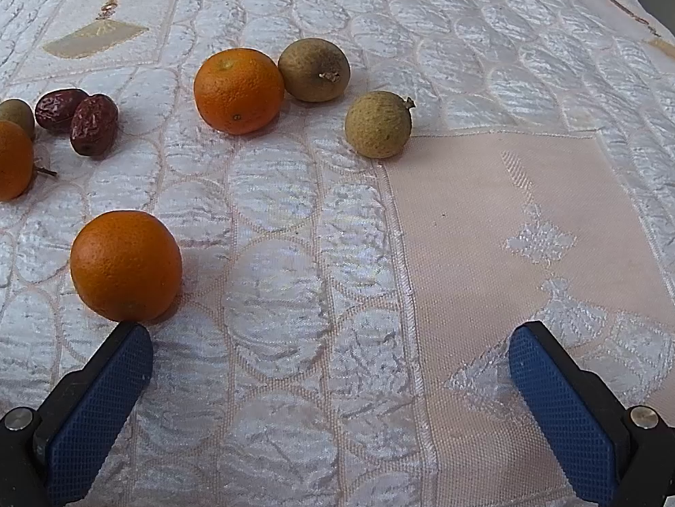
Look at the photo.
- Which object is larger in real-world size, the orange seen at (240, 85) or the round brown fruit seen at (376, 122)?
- the orange
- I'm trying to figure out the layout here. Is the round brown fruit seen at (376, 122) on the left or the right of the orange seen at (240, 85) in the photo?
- right
